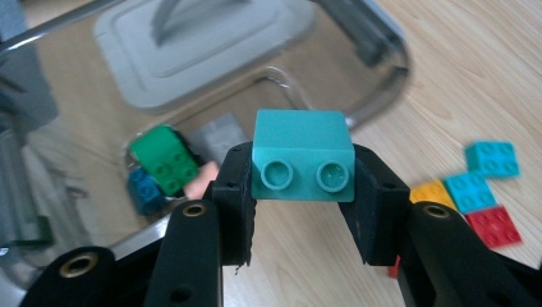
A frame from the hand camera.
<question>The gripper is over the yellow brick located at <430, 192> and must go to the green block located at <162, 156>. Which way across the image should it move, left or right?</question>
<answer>left</answer>
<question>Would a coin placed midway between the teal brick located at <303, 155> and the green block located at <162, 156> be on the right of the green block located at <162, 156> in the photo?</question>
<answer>yes</answer>
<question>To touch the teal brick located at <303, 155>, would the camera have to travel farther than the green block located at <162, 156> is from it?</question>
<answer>no</answer>
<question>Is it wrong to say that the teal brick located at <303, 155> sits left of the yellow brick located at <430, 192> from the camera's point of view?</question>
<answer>no</answer>
